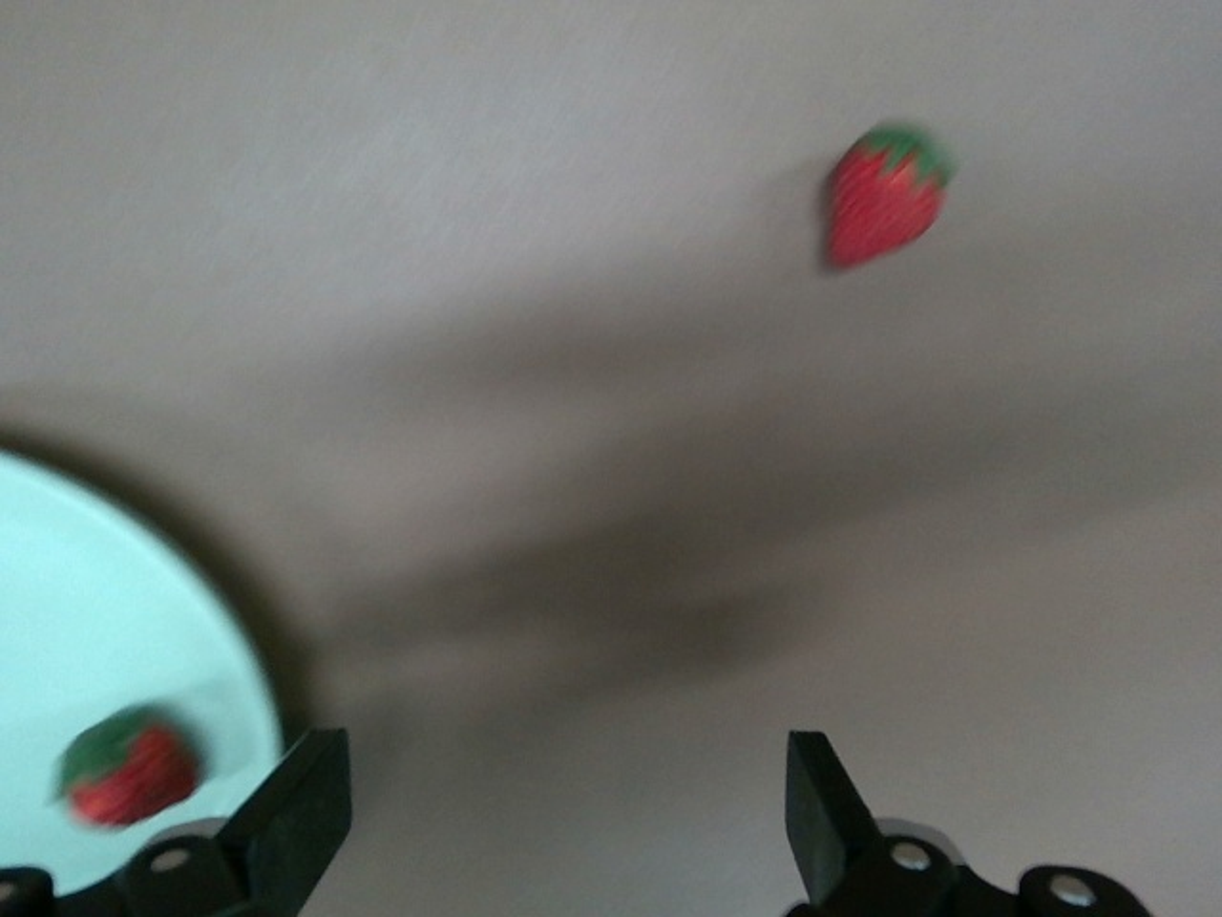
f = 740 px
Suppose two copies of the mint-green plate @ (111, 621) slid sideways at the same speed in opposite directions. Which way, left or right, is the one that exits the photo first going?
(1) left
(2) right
1
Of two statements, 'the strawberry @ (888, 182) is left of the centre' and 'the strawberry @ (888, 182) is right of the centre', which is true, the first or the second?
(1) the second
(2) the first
1
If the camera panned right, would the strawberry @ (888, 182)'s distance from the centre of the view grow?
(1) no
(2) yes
1
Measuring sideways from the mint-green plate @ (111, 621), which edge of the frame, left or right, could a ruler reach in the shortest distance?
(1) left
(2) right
1
